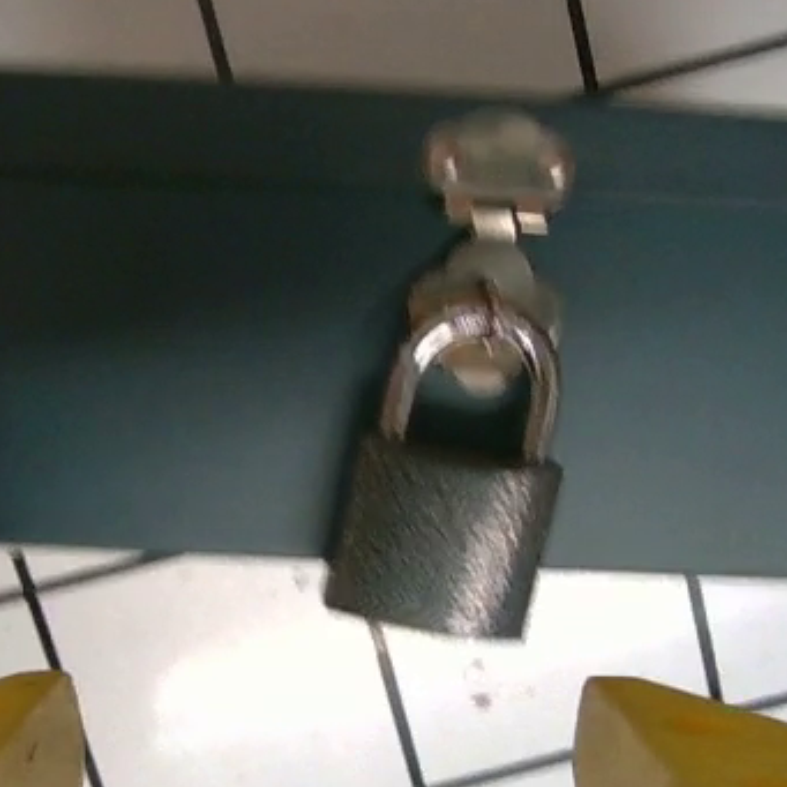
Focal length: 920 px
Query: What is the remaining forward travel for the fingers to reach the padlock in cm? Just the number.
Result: 4.6
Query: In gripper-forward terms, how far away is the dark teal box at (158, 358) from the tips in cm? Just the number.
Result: 6.0
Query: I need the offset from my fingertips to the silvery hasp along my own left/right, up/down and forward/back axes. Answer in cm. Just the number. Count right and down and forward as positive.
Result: [2.6, -3.7, 6.5]
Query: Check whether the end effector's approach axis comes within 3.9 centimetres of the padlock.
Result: Yes.
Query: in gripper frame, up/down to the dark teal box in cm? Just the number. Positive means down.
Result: -1.3
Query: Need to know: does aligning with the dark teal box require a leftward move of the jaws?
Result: Yes.
